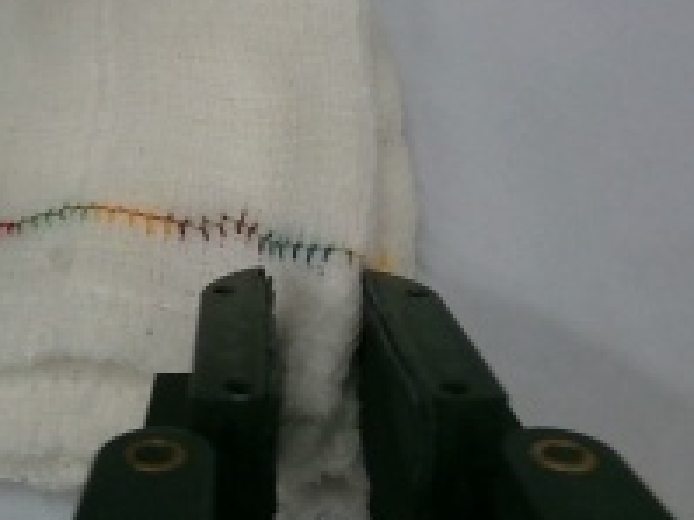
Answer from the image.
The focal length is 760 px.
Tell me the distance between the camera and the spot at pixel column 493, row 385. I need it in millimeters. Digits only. 74
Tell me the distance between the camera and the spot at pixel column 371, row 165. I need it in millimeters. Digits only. 100
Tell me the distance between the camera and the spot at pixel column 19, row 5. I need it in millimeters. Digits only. 136
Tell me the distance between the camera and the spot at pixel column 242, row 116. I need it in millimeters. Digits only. 107
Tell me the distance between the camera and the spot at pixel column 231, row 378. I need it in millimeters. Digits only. 73
